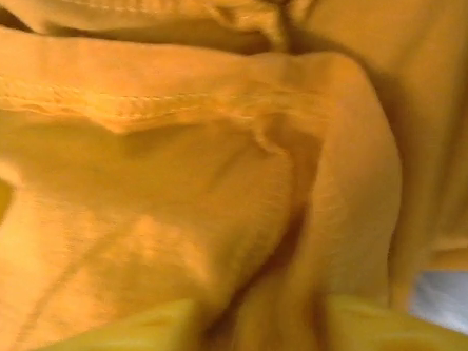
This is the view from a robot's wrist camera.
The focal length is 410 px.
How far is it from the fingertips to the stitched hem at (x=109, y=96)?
roughly 6.1 centimetres

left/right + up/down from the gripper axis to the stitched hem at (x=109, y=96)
left 3.5 centimetres, up 4.4 centimetres

